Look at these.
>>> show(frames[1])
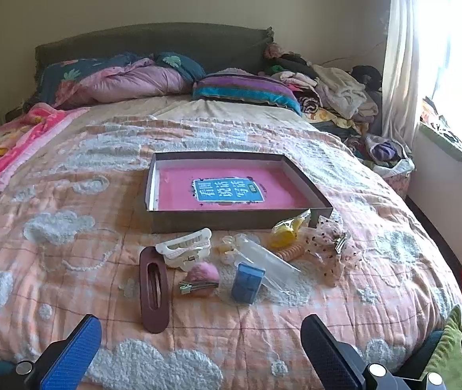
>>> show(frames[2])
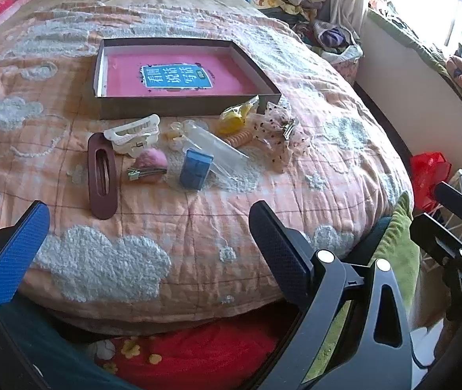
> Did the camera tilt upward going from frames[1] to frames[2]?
no
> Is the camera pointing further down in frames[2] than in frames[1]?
yes
